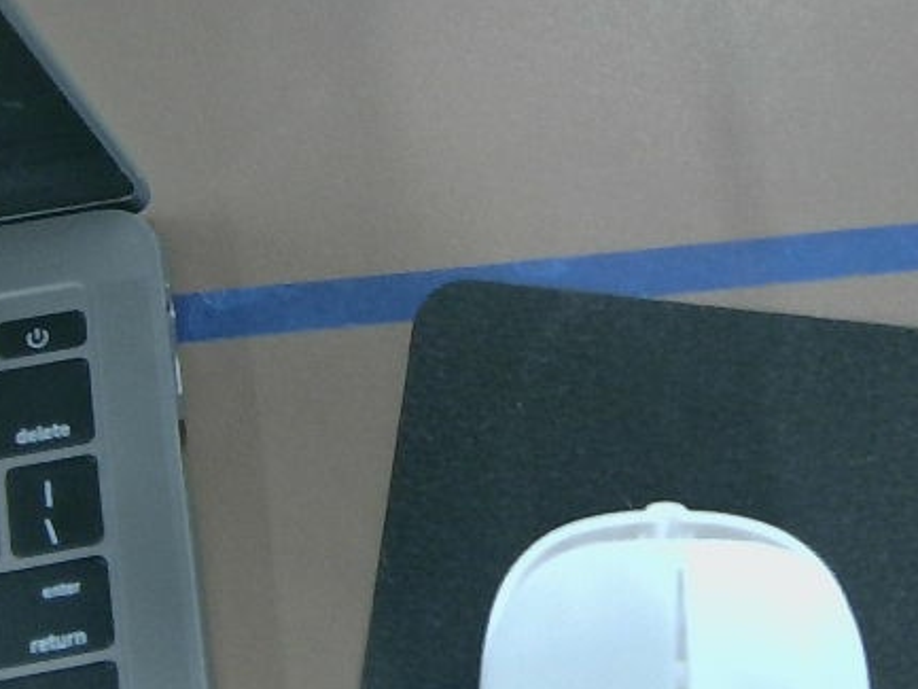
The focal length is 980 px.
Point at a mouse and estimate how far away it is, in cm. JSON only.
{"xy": [666, 624], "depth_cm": 13.9}
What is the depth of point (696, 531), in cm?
15.0
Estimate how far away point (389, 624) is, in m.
0.19
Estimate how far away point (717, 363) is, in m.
0.20
